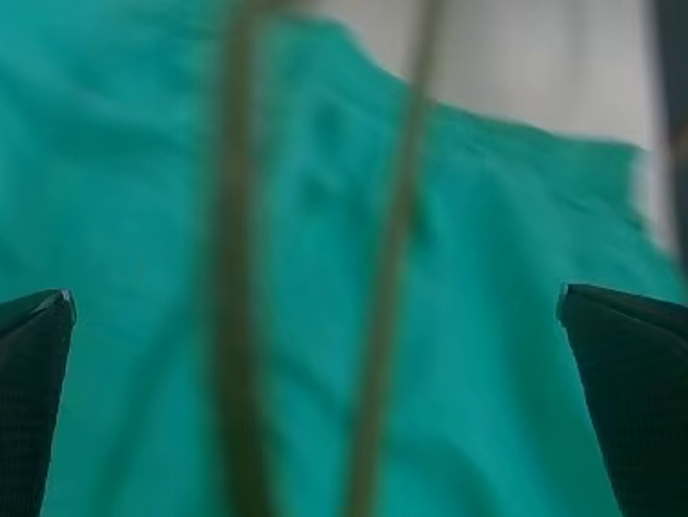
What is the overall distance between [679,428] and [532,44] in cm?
32.3

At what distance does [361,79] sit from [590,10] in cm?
20.4

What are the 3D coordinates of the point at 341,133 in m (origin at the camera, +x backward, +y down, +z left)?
(-0.249, -0.043, 0.001)

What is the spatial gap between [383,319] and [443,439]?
39 millimetres

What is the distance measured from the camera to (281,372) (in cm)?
20.6

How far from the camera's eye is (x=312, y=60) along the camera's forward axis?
0.879 feet

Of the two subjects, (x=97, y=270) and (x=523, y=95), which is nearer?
(x=97, y=270)

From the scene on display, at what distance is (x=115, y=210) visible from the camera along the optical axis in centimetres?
20.3

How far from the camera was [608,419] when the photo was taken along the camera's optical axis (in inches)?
3.83

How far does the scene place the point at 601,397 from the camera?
0.324ft

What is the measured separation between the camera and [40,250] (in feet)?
0.627

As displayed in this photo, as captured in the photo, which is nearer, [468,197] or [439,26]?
[468,197]

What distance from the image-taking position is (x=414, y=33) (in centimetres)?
33.9

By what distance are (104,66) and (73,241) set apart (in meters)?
0.068

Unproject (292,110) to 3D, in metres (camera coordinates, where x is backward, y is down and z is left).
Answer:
(-0.247, -0.051, 0.018)

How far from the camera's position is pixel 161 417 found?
186 mm

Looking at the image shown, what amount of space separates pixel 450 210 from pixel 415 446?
0.085 m

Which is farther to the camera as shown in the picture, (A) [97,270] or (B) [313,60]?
(B) [313,60]

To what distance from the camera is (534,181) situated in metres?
0.273

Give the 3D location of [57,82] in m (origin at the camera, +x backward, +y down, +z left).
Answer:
(-0.214, -0.055, 0.089)

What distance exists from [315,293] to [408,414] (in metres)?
0.045
